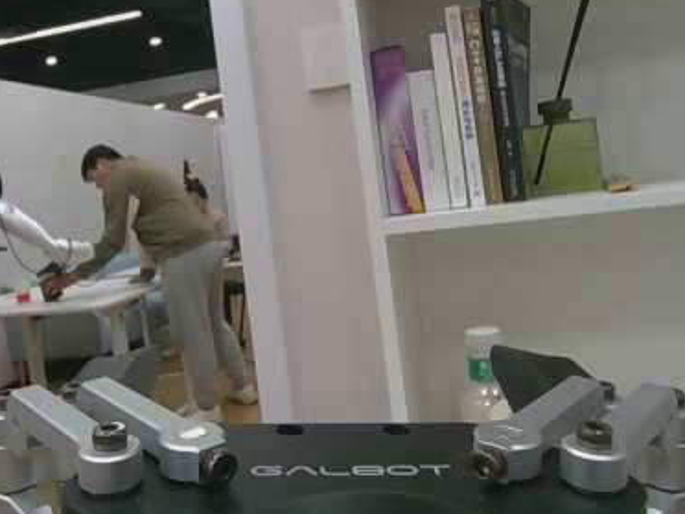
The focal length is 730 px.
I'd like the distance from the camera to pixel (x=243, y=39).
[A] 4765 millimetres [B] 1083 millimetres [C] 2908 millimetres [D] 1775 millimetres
B
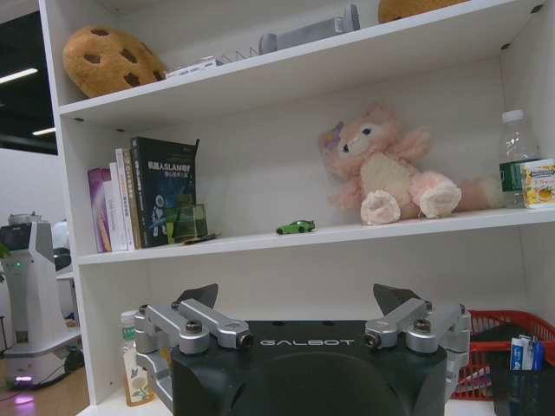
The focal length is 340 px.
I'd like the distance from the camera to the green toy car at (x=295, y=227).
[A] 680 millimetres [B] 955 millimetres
A
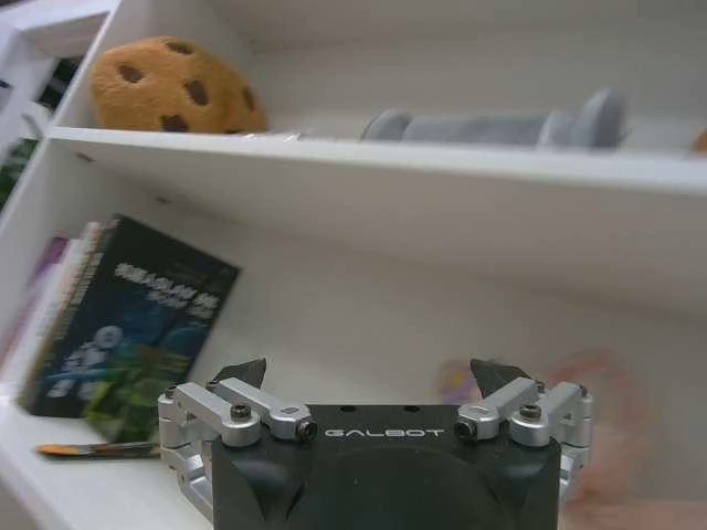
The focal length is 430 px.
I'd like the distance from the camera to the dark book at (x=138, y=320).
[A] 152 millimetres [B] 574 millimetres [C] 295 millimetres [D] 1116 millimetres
B
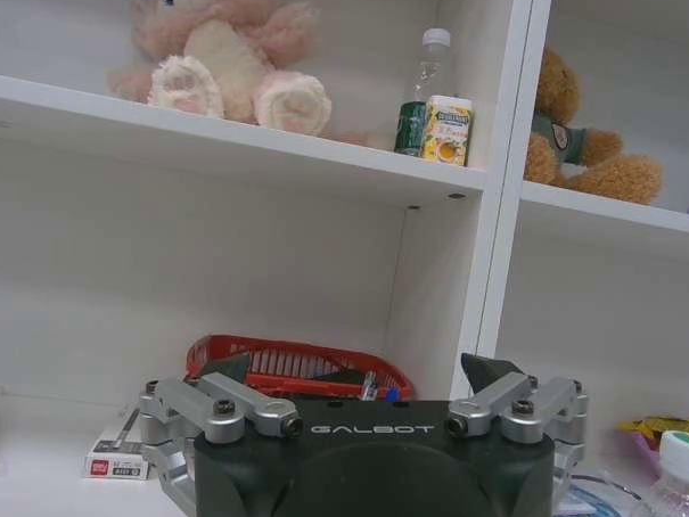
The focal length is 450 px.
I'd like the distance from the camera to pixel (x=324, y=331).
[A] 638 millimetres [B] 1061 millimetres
A
